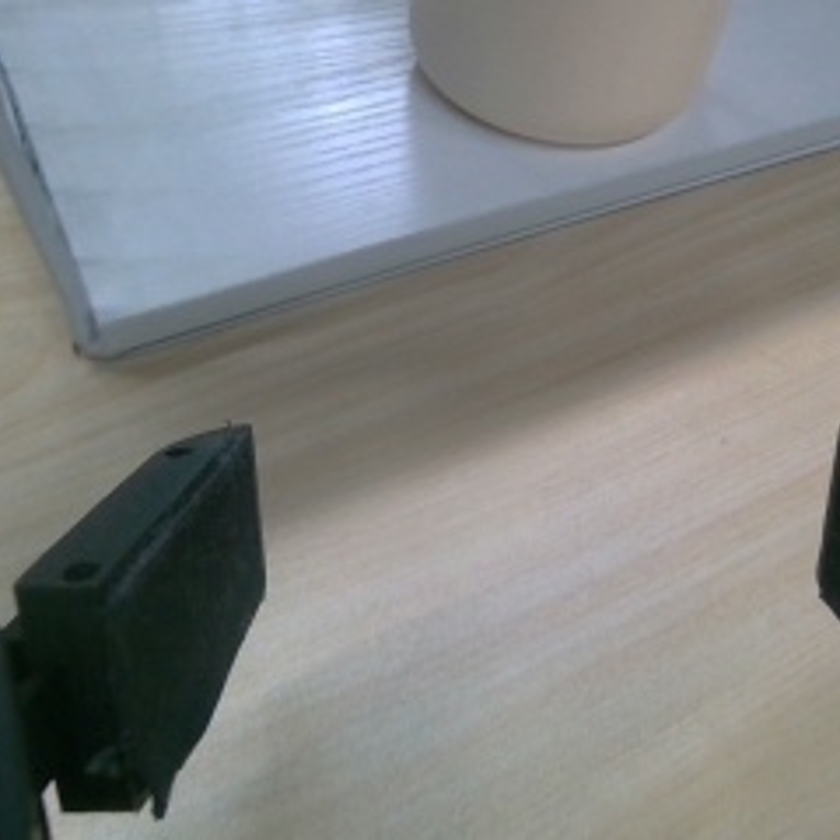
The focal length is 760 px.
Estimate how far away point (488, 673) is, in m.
0.138
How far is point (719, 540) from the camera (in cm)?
16.0
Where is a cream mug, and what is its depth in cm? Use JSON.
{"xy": [575, 71], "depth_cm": 18.2}
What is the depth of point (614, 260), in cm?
20.6
